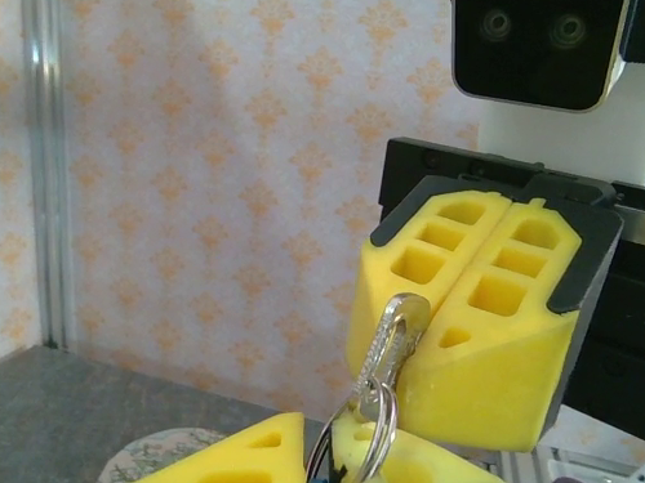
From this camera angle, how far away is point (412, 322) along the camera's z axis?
0.095 m

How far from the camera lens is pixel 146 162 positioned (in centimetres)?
75.2

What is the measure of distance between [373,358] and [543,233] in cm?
6.0

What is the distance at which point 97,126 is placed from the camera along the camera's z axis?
2.481ft

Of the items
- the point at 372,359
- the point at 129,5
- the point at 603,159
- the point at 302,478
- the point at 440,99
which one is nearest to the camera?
the point at 302,478

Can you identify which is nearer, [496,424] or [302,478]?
[302,478]

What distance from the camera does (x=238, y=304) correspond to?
0.773 m

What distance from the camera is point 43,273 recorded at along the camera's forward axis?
815mm

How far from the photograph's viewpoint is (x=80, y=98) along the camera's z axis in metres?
0.750

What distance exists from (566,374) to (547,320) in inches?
0.93

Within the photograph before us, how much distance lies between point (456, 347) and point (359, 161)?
23.34 inches

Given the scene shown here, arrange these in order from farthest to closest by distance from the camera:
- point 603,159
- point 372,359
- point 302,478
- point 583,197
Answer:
point 603,159 > point 583,197 > point 372,359 > point 302,478

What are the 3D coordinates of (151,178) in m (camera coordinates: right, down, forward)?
(-0.256, -0.094, 0.756)

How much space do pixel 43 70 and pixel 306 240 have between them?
452 millimetres

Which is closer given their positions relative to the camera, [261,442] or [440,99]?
[261,442]

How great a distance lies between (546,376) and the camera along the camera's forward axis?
10.0 cm

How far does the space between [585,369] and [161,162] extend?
692 millimetres

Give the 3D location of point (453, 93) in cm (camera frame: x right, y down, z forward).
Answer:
(16.0, -18.2, 62.5)

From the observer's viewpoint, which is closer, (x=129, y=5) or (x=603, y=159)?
(x=603, y=159)

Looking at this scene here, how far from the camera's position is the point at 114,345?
0.854 m

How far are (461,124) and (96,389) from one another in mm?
612

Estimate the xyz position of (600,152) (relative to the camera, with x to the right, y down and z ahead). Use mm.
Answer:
(83, -26, 151)

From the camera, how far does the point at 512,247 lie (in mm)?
116
